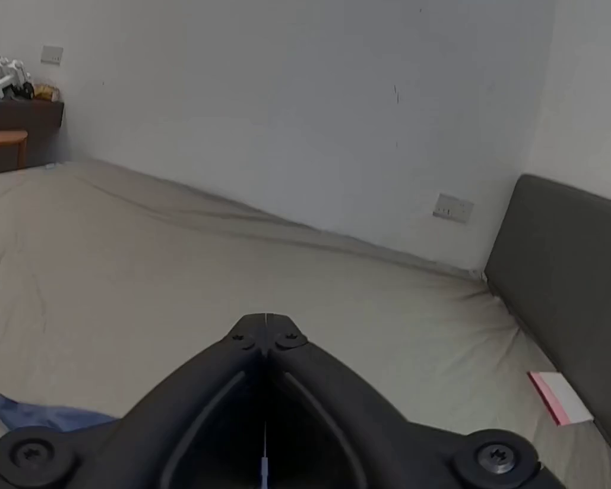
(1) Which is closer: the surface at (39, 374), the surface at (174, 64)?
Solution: the surface at (39, 374)
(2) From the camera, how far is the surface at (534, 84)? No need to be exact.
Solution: 117 centimeters
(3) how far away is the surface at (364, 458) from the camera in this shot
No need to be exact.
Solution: 6 centimeters
